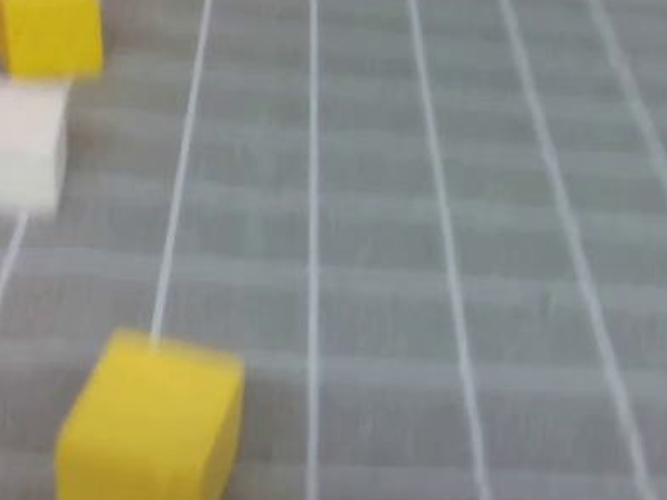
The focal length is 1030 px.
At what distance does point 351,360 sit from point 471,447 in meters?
0.047

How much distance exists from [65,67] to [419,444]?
0.719ft

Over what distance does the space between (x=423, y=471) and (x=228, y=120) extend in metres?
0.178

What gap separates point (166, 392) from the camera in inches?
10.35

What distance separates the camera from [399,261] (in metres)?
0.363

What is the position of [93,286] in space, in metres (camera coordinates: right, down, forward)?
(-0.076, 0.012, 0.338)

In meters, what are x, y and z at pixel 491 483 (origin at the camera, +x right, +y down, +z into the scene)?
(0.045, 0.067, 0.297)

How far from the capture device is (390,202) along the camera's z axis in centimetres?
38.7

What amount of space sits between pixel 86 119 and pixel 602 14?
0.879ft

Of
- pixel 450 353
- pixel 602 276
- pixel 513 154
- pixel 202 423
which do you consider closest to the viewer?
pixel 202 423

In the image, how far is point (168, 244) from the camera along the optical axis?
0.357 metres

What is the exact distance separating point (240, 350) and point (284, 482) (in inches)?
1.97

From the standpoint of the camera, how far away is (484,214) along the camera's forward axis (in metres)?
0.388

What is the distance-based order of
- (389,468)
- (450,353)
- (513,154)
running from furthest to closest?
(513,154)
(450,353)
(389,468)

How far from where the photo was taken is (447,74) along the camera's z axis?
0.461m

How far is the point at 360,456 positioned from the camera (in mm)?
299

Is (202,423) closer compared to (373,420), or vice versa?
(202,423)

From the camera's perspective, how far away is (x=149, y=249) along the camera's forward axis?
1.165ft

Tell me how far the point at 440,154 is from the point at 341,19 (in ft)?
0.355

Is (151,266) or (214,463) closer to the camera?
(214,463)

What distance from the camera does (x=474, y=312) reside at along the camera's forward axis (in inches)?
13.73

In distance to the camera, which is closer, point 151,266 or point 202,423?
point 202,423

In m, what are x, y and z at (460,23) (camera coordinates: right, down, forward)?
(0.062, -0.110, 0.497)
